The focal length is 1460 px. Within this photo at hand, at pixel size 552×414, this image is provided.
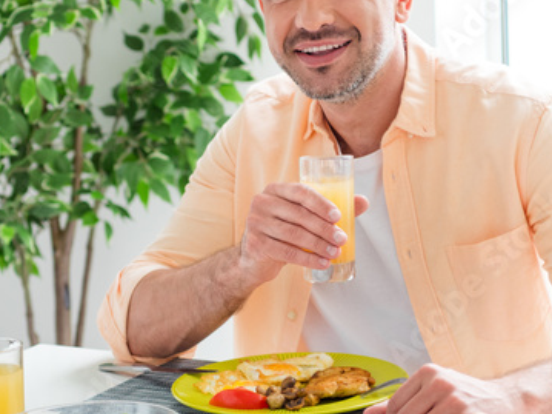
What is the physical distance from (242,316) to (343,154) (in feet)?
1.00

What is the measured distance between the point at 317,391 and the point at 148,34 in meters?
1.60

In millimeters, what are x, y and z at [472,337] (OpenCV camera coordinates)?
(295, 198, 2255)

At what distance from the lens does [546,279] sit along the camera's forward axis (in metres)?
2.31

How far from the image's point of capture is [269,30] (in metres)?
2.33

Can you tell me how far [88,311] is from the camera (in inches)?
142

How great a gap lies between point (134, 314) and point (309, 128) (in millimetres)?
434

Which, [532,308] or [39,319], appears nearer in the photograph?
[532,308]

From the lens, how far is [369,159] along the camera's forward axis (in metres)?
2.33

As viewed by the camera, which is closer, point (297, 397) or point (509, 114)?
point (297, 397)

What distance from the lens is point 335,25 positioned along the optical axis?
2.26 meters

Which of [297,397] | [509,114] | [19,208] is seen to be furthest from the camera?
[19,208]

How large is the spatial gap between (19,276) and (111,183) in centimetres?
40

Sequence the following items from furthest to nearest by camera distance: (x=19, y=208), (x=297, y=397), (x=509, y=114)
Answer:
1. (x=19, y=208)
2. (x=509, y=114)
3. (x=297, y=397)

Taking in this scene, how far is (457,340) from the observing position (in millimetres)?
2256

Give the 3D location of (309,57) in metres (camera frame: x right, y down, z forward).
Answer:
(0.05, -0.23, 2.26)

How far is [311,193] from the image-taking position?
1.96m

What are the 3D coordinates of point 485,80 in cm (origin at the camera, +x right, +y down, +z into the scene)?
(32, -19, 229)

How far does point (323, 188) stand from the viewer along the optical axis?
1.99 meters

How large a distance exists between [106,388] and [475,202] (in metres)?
0.63

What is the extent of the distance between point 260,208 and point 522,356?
1.72 feet

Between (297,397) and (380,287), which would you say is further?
(380,287)

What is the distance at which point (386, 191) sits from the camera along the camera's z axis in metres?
2.26
